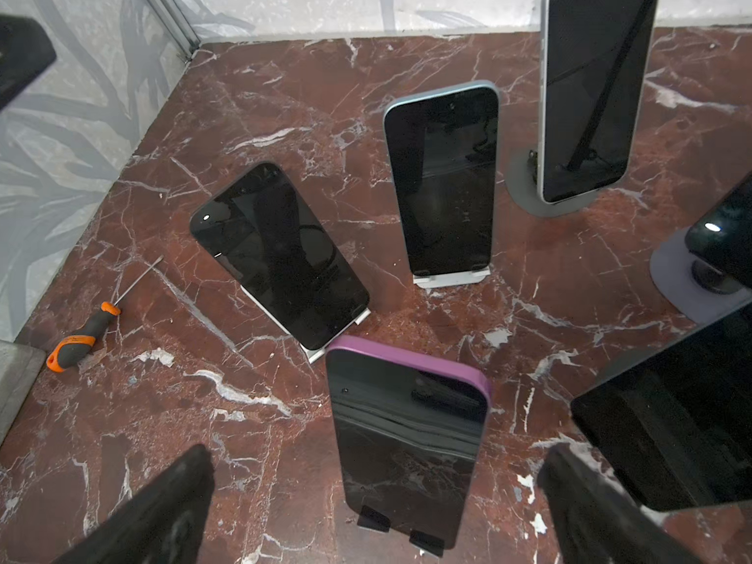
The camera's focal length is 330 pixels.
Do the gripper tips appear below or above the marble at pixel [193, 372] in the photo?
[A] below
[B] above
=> [A] below
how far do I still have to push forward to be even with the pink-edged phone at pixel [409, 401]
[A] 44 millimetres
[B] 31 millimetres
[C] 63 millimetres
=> [A] 44 millimetres
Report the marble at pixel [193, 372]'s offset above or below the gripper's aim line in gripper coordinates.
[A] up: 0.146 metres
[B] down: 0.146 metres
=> [B] down: 0.146 metres
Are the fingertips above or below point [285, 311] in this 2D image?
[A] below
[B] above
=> [A] below
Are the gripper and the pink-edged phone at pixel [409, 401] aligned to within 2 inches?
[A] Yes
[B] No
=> [A] Yes
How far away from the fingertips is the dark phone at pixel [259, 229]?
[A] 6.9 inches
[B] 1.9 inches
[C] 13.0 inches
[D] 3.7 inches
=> [A] 6.9 inches
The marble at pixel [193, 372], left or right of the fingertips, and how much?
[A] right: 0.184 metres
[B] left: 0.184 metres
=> [B] left: 0.184 metres
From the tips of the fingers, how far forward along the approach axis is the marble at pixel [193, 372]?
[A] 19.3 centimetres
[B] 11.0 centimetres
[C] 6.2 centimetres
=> [A] 19.3 centimetres
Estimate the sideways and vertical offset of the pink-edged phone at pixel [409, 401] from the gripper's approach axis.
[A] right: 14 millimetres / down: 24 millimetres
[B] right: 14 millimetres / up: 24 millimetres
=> [A] right: 14 millimetres / down: 24 millimetres
